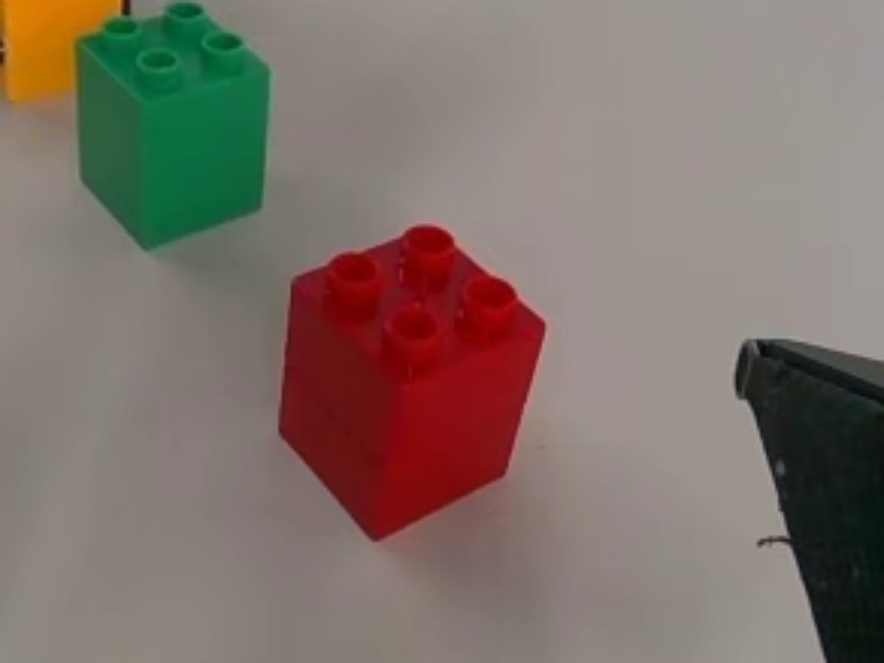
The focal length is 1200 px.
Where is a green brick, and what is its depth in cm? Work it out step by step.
Location: (171, 89)
Endpoints: (170, 7), (180, 237)
Size in pixels = √((180 - 170)² + (237 - 7)²) = 230 px
Real size ≈ 5.1 cm
Distance from the camera = focal length × real size / size in pixels = 1200 × 5.1 / 230 = 26.6 cm
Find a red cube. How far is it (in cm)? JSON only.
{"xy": [413, 346], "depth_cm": 18.7}
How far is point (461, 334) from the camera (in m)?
0.198
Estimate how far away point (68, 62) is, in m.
0.307
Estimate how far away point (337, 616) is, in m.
0.203
